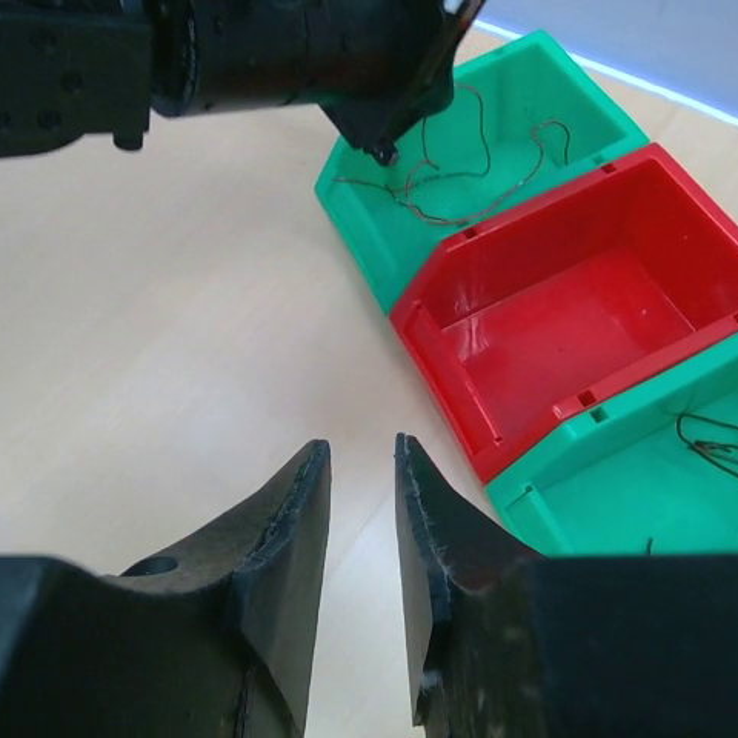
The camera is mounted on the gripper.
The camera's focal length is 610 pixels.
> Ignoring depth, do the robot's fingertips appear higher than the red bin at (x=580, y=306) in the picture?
no
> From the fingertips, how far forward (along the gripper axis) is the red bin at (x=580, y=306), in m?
0.201
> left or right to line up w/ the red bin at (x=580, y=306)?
right
